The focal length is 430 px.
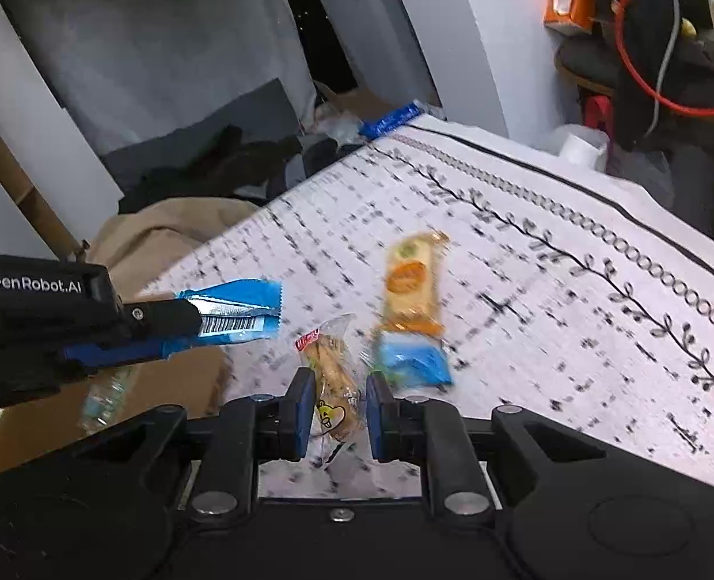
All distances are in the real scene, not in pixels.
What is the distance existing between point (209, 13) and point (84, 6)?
21.72 inches

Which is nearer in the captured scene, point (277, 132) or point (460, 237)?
point (460, 237)

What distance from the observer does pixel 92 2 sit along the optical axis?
1180mm

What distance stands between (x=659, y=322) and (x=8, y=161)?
1.970m

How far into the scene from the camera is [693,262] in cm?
21.2

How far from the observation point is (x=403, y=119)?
3.431 feet

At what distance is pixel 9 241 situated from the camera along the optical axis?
3.373 ft

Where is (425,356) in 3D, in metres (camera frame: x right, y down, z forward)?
(0.040, 0.038, 0.242)

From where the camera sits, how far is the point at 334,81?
1727 millimetres

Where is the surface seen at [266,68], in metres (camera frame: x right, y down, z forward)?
(-0.392, -0.965, 1.665)

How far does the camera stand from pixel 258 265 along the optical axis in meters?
0.421

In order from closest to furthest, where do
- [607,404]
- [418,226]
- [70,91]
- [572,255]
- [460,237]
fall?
[607,404] → [572,255] → [460,237] → [418,226] → [70,91]

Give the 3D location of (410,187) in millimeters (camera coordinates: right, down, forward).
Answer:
(52, -99, 405)

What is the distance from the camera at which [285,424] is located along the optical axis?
9.1cm

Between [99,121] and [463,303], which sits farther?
[99,121]

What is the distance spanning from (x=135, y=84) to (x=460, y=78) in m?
1.392

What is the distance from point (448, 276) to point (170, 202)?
2.475 feet

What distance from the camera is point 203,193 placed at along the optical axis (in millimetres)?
1342

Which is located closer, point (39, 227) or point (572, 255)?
point (572, 255)

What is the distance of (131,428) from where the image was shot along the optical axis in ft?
0.250

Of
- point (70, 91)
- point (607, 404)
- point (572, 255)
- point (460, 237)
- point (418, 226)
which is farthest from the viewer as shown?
point (70, 91)

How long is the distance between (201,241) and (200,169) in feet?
2.614

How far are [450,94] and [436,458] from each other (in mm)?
941
